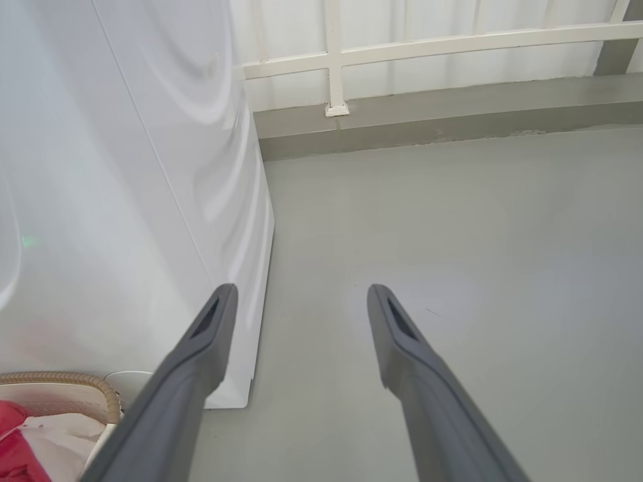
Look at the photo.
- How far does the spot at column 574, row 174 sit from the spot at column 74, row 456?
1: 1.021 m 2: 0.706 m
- 1
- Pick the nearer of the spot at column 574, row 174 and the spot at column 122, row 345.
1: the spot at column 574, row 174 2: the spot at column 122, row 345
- 2
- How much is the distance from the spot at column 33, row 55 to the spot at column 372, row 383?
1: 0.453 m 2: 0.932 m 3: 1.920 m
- 1
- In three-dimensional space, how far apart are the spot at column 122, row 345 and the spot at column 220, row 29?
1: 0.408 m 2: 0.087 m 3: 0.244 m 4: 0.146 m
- 1
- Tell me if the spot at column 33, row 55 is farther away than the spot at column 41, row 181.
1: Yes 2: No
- 2
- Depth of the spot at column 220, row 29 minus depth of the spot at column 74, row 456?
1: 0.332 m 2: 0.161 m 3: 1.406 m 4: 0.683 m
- 2
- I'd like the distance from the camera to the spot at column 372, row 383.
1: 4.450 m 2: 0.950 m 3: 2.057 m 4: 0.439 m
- 4
